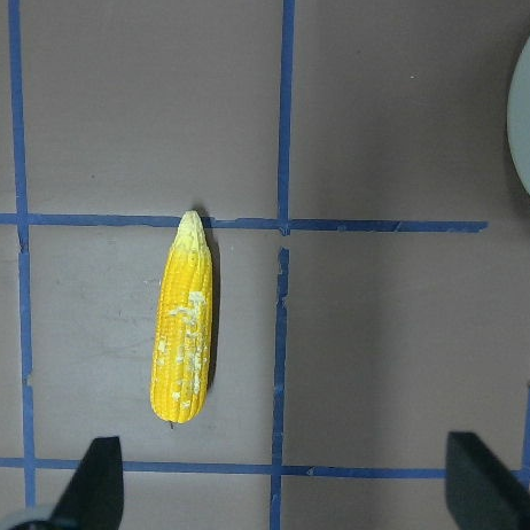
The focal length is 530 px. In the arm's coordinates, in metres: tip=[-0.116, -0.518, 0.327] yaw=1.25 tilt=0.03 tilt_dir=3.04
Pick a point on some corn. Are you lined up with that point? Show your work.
Corn: pixel (180, 366)
Going straight down, the gripper lands at: (257, 288)
Offset right in the image ~ -0.068 m
Offset up in the image ~ -0.059 m
Image right, in the arm's axes = (cos(yaw), sin(yaw)) = (cos(1.25), sin(1.25)) = (0.315, 0.949)
Image up, in the arm's axes = (-sin(yaw), cos(yaw)) = (-0.949, 0.315)
Move = offset right * image right + offset up * image up = -0.068 * (0.315, 0.949) + (-0.059) * (-0.949, 0.315) = (0.035, -0.083) m
Goal = tip + move = (-0.116, -0.518) + (0.035, -0.083) = (-0.081, -0.601) m
Distance to move = sqrt(0.035**2 + (-0.083)**2) = 0.090 m
Lined up (within 0.02 m)? 0.090 >= 0.02, so no
